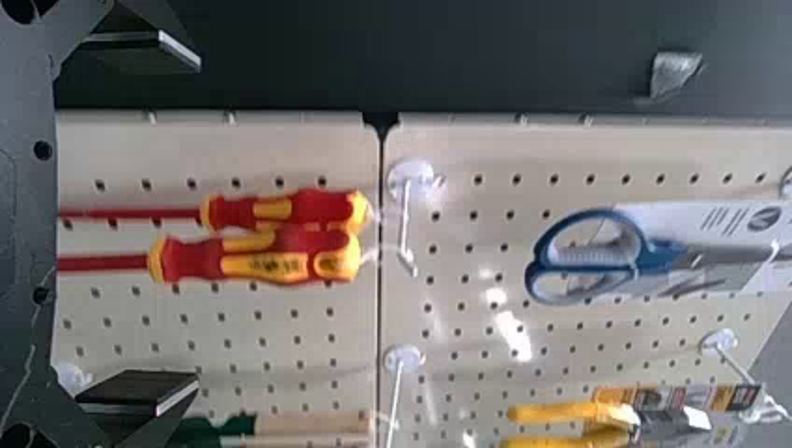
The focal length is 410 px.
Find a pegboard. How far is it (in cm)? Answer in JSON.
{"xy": [516, 351], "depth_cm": 38.0}
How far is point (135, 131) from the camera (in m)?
0.254
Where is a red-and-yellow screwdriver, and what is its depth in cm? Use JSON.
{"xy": [314, 210], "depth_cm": 23.1}
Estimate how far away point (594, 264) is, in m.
0.230
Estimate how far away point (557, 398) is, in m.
0.418
